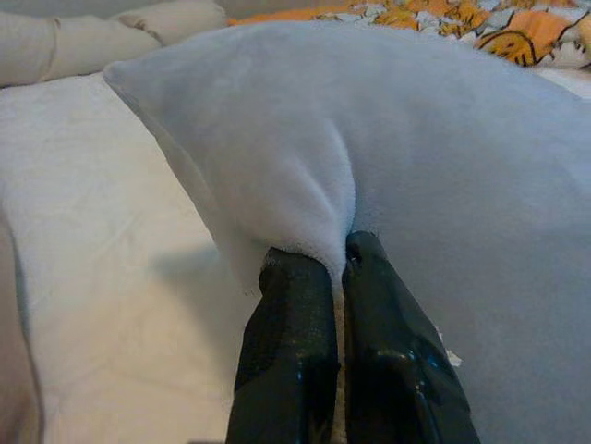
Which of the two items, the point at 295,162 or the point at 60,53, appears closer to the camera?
the point at 295,162

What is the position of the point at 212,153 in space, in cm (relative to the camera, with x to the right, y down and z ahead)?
(-3.2, -2.6, 13.9)

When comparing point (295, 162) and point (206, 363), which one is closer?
point (295, 162)

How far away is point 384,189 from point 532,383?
59mm

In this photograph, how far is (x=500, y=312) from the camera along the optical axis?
0.092m

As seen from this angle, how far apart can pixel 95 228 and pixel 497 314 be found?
0.449 m

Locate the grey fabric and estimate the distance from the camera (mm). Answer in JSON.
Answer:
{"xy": [389, 140], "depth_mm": 116}

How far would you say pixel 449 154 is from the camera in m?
0.116

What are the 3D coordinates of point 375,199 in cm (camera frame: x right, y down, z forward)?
(2.2, -0.7, 10.9)

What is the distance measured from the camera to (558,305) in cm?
9.0

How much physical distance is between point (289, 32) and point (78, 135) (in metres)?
0.614

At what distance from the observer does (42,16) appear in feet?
3.015

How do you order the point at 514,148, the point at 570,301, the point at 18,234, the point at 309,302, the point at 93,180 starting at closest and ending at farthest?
1. the point at 309,302
2. the point at 570,301
3. the point at 514,148
4. the point at 18,234
5. the point at 93,180

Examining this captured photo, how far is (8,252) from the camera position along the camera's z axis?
35.4 cm

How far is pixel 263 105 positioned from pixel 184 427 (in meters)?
0.235

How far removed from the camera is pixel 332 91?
12.5 centimetres

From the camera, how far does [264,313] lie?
69mm

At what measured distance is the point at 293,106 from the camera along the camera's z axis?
0.118m
